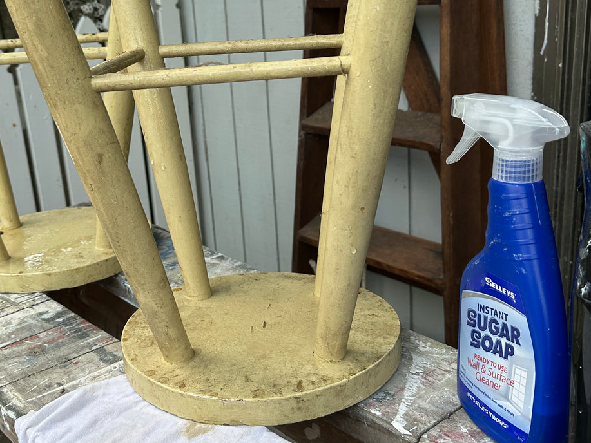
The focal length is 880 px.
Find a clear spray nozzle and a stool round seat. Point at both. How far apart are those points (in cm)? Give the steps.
Clear spray nozzle: pixel (508, 132), depth ≈ 67.6 cm
Stool round seat: pixel (260, 354), depth ≈ 86.8 cm
Offset in the image plane ≈ 27.7 cm
Depth offset = 86.8 − 67.6 = 19.2 cm
Distance = √(offset in the image plane² + depth offset²) = √(27.7² + 19.2²) = 33.7 cm
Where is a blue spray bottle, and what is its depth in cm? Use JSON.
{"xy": [515, 286], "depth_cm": 67.7}
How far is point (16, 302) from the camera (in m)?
1.16
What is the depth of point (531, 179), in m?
0.68
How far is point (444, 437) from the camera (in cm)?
77.4
